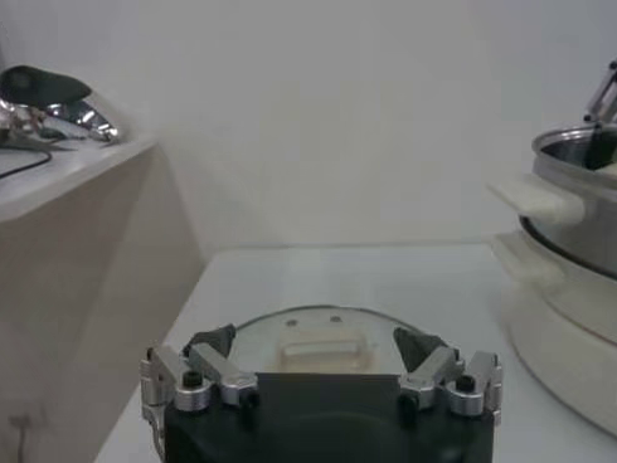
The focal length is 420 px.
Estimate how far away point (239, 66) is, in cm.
59.4
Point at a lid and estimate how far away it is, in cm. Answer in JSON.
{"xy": [320, 337], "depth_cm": 38.7}
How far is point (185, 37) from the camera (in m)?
0.58
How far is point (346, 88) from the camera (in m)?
0.60
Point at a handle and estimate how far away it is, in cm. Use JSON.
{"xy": [539, 200], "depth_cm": 32.1}
